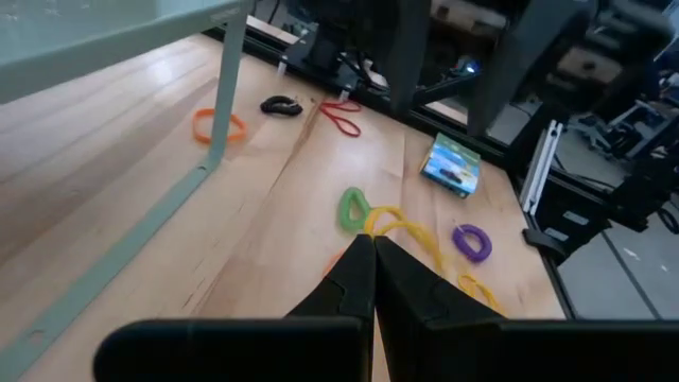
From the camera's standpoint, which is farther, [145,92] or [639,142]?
[639,142]

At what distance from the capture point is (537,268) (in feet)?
1.332

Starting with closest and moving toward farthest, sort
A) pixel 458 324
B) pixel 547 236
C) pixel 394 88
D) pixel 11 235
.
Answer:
pixel 458 324 → pixel 394 88 → pixel 11 235 → pixel 547 236

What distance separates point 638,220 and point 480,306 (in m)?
0.739

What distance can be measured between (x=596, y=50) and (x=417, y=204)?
258mm

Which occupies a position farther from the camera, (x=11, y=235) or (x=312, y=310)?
(x=11, y=235)

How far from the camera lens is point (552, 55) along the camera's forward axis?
0.164m

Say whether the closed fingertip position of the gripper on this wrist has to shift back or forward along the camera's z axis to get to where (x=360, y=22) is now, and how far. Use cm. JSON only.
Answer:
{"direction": "forward", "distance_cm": 7.3}

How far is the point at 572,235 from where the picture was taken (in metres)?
0.627

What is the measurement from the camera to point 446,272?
1.120 feet

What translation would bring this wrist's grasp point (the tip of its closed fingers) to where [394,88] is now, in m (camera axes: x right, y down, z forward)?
(0.011, -0.062, 0.030)

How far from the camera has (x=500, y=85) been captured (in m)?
0.139

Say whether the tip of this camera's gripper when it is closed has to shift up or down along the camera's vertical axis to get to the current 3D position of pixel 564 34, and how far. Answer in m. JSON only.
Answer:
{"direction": "up", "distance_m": 0.092}

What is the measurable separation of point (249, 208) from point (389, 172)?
202 millimetres

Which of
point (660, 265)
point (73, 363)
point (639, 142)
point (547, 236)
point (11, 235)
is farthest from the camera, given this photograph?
point (639, 142)

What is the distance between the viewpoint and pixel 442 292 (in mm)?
68

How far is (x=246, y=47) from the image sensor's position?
21.85 inches

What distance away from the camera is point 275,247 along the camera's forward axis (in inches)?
11.24

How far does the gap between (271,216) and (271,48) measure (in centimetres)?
36.8

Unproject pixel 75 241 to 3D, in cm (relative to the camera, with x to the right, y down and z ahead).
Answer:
(-17.9, 3.2, 22.8)

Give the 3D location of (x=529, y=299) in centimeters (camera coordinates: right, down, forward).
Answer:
(19.7, 11.1, 35.8)

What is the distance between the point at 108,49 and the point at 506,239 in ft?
1.429

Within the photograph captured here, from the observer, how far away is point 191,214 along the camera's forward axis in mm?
279

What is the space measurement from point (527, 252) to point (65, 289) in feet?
1.496

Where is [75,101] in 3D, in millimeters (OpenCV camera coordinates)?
(-257, -89, 327)

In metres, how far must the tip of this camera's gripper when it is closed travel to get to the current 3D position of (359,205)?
0.254

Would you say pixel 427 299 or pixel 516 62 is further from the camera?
pixel 516 62
